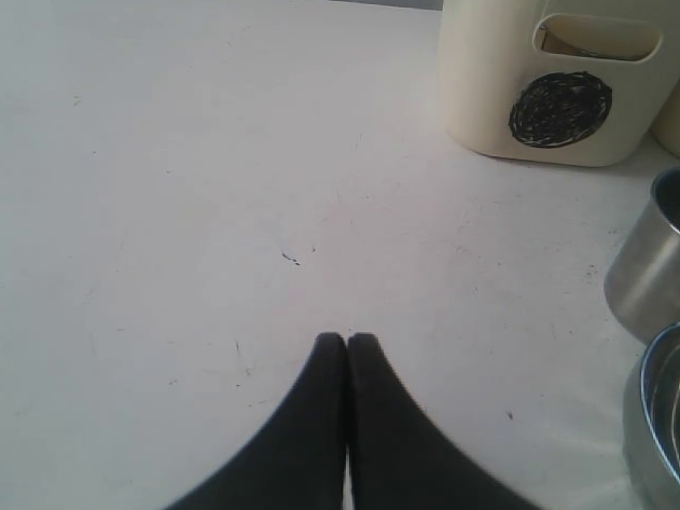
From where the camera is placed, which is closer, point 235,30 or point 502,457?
point 502,457

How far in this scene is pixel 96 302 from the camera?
0.913ft

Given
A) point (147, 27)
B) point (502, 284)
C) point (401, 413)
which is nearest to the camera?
point (401, 413)

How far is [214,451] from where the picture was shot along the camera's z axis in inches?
9.00

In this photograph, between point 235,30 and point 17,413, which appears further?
point 235,30

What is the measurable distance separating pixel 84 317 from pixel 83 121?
19.5cm

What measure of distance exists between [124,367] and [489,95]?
11.31 inches

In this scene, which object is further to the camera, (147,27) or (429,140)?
(147,27)

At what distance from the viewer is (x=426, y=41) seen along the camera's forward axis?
558 millimetres

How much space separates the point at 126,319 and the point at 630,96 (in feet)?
1.131

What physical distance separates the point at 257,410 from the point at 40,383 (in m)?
0.099

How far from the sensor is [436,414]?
0.248 metres

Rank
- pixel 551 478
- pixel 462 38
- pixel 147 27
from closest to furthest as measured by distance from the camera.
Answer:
pixel 551 478 → pixel 462 38 → pixel 147 27

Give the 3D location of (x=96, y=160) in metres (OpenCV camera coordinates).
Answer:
(-0.168, -0.066, 0.366)

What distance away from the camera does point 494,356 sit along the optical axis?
274mm

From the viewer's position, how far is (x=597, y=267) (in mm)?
330

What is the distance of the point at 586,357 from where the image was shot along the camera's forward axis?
27.9cm

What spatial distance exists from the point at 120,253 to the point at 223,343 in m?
0.090

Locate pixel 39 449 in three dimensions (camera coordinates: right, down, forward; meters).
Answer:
(-0.124, 0.080, 0.224)

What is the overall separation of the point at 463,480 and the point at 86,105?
0.434 meters

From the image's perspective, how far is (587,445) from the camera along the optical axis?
24.3 cm

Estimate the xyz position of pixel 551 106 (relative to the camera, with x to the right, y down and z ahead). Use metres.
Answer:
(0.146, -0.103, 0.364)

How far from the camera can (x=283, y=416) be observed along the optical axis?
0.273ft
